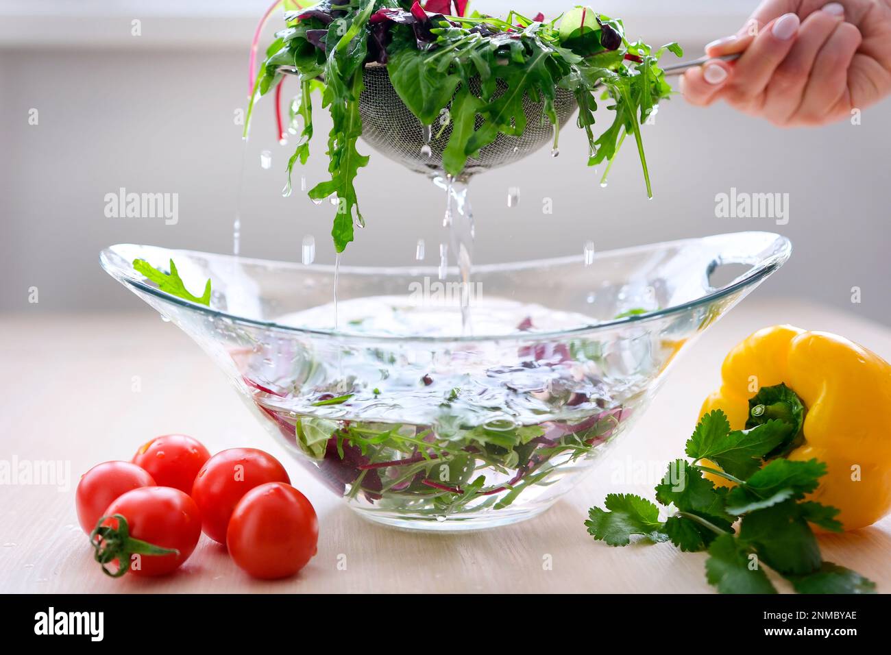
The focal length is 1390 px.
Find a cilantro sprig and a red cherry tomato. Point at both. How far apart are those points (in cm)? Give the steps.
Cilantro sprig: at (737, 512), depth ≈ 56.3 cm
Red cherry tomato: at (148, 532), depth ≈ 55.3 cm
Difference in the image plane ≈ 23.6 cm
Depth difference = 56.3 - 55.3 = 1.0 cm
Straight-line distance = sqrt(difference in the image plane^2 + depth difference^2) = sqrt(23.6^2 + 1.0^2) = 23.6 cm
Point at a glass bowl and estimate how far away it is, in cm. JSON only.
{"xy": [454, 381], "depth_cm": 60.3}
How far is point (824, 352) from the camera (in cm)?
61.7
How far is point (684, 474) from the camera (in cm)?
59.4
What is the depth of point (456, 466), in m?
0.572
